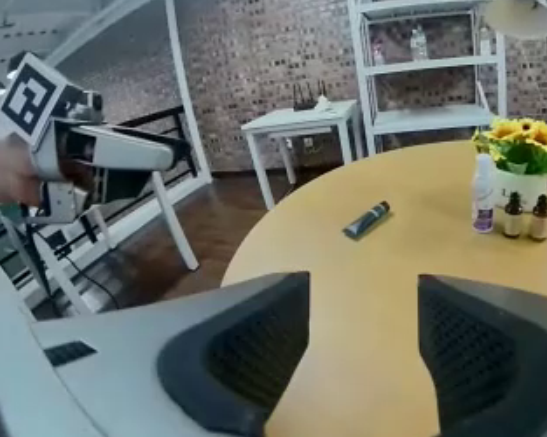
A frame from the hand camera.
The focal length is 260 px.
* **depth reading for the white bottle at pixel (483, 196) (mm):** 335
